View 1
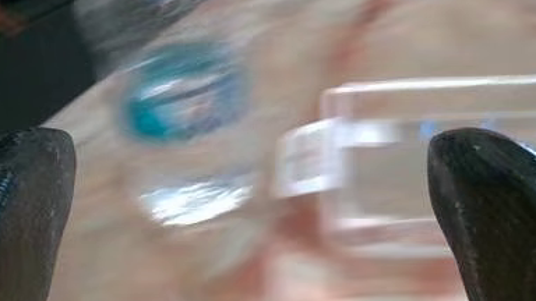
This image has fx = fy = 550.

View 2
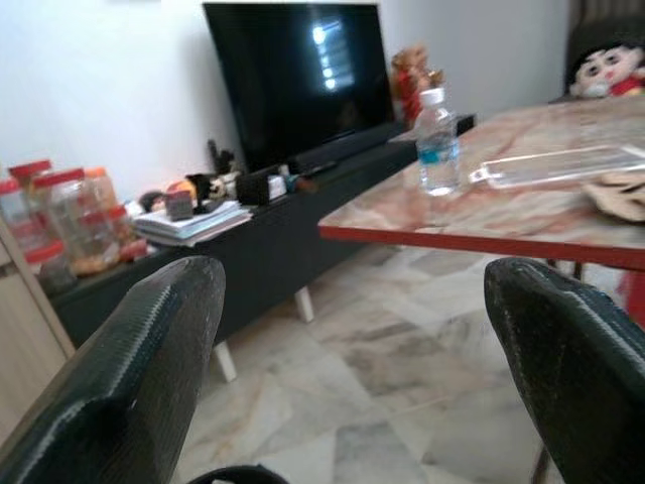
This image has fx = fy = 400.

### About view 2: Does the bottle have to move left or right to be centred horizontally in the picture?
left

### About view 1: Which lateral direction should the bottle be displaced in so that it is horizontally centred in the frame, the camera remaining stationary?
right

